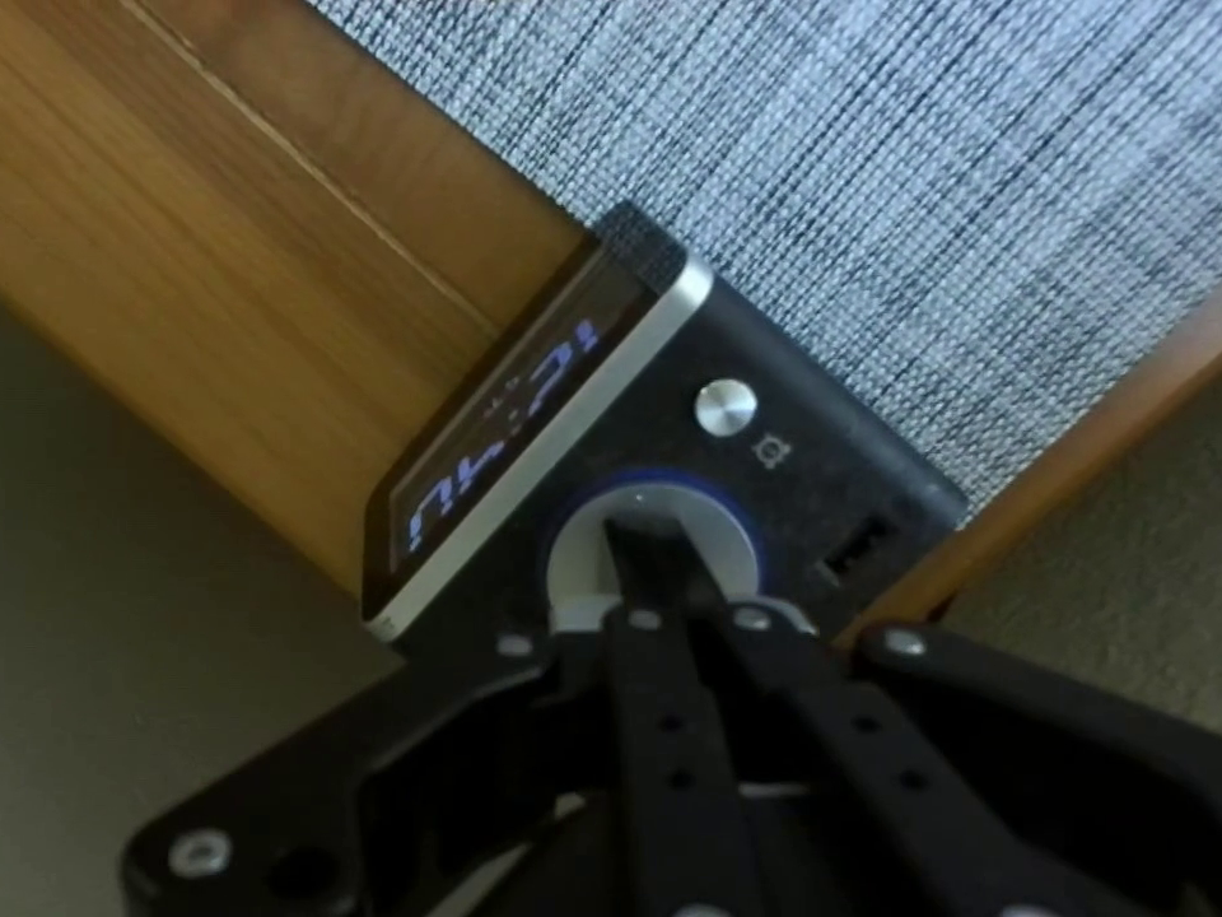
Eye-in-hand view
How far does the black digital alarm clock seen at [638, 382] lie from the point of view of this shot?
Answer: 17 centimeters
